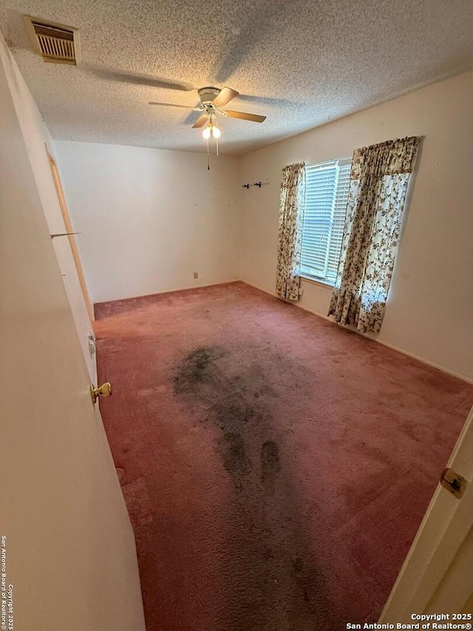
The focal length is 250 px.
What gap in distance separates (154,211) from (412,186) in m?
3.60

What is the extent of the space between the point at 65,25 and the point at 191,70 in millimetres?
752

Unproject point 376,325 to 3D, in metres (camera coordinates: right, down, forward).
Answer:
(1.56, 0.12, 2.80)

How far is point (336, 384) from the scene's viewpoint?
7.26 ft

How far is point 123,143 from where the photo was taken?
3658 millimetres

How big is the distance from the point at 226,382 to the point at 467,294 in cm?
217

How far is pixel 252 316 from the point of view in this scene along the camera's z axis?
3.63 meters

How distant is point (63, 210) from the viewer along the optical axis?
9.21ft

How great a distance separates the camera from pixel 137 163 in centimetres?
392

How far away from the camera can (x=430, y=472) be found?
146 cm

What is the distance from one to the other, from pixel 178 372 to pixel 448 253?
264cm

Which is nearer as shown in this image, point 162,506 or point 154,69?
point 162,506

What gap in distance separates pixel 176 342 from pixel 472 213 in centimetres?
298

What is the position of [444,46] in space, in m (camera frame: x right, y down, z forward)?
(1.30, -1.67, 1.56)

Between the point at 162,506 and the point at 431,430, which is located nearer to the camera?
the point at 162,506

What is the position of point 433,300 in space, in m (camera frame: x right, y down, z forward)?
(1.83, -0.14, 2.33)

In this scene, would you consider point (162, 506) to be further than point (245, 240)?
No

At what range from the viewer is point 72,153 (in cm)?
351

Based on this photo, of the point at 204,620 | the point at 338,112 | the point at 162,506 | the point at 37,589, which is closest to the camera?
the point at 37,589

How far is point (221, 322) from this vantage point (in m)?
3.45

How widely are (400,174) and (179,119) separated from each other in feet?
7.49

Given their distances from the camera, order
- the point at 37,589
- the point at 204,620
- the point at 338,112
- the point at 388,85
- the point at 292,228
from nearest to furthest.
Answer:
the point at 37,589
the point at 204,620
the point at 388,85
the point at 338,112
the point at 292,228

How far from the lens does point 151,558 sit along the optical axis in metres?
1.12
